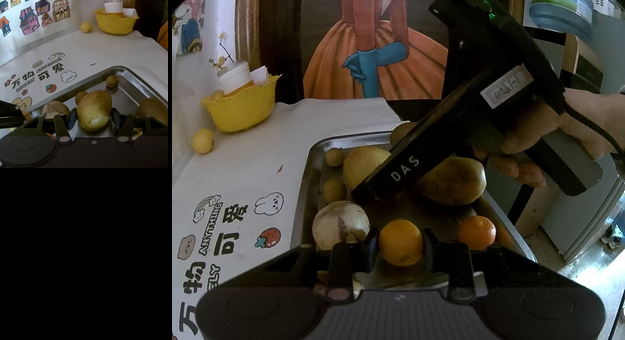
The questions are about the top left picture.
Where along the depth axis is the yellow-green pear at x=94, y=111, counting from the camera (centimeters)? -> 11.4
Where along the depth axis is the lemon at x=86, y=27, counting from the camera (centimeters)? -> 39.1
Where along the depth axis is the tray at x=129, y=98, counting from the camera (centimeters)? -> 20.1
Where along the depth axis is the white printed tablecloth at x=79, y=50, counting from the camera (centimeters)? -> 32.4
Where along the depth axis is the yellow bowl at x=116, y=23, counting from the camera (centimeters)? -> 33.4
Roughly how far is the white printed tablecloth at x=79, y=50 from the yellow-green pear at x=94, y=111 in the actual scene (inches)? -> 10.4
